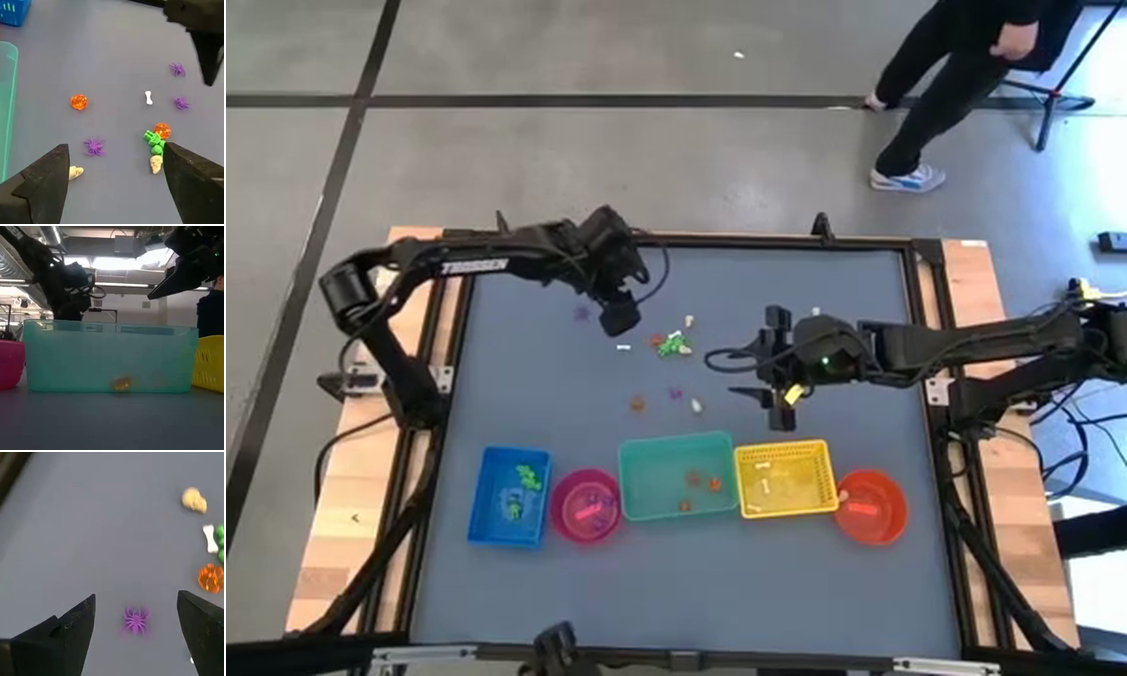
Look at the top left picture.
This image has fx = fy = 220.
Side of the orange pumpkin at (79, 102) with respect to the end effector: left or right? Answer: Left, as far as I can tell.
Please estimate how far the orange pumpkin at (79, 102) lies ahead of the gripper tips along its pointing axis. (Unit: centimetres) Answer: 20.9 centimetres.
